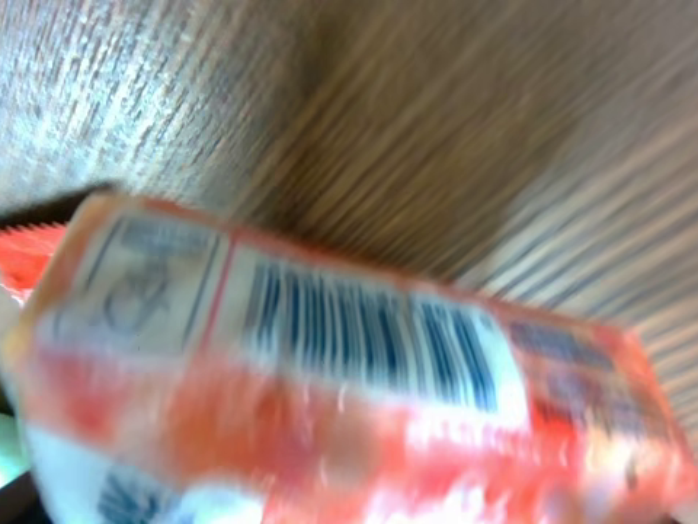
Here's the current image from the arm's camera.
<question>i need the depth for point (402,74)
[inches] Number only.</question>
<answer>2.8</answer>
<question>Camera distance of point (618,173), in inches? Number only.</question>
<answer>3.3</answer>
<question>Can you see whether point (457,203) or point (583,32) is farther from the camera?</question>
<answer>point (457,203)</answer>
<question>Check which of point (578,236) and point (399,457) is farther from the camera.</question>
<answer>point (578,236)</answer>
